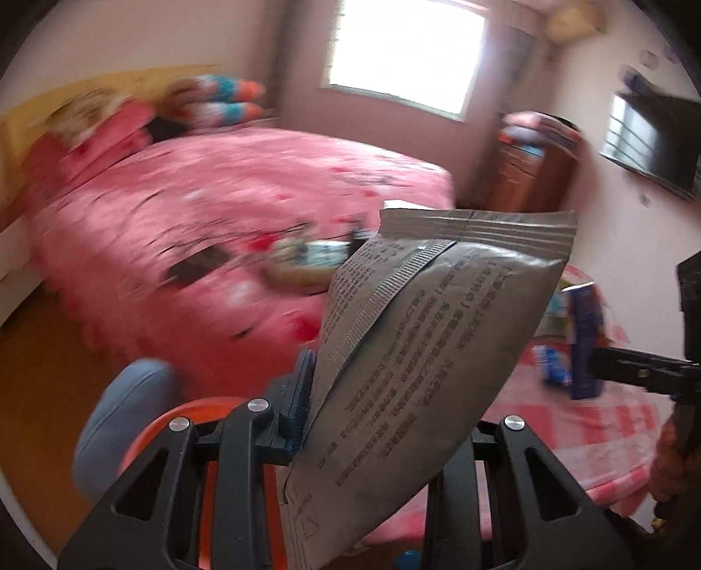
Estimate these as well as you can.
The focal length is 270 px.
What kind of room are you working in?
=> A bedroom.
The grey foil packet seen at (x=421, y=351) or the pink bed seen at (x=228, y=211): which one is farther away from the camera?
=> the pink bed
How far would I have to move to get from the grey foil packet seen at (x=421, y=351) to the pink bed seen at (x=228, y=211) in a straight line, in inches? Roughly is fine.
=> about 26 inches
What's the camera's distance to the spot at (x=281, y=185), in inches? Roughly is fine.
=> about 31 inches
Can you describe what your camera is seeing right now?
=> A gripper is holding up a silvery-grey printed packet in a bedroom with a pink-covered bed, a bright window and a wall-mounted screen.
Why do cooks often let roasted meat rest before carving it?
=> Resting helps the meat hold on to its juices when it is cut.
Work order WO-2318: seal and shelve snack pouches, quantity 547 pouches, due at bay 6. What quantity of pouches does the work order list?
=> 547 pouches.
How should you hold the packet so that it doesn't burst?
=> Gently, without squeezing hard.
